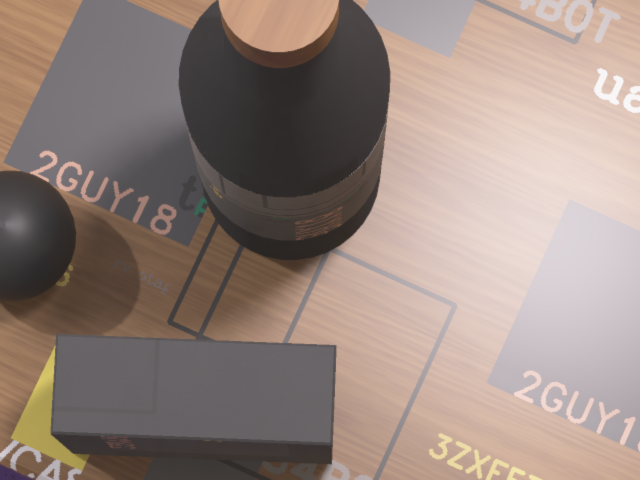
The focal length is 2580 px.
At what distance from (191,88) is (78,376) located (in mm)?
111

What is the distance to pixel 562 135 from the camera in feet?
2.849

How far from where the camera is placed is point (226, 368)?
2.565 feet

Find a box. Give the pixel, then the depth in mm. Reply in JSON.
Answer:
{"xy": [194, 398], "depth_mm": 780}

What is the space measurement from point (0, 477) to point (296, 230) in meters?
1.027

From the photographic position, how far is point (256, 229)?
0.812m

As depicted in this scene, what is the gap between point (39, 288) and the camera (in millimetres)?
833

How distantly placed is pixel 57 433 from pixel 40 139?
0.129 meters

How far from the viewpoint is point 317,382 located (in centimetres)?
78.1

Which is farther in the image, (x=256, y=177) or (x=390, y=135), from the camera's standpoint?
(x=390, y=135)

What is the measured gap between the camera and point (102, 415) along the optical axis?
0.780m

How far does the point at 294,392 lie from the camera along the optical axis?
78.1 centimetres

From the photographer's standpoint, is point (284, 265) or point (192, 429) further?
point (284, 265)

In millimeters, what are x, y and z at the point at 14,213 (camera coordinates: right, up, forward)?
(-97, 8, 821)

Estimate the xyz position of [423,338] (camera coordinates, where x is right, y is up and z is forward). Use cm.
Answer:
(3.4, -3.3, 85.7)

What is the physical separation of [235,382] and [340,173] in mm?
83

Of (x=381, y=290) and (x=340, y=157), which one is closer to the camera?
(x=340, y=157)

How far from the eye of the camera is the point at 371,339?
85.7cm
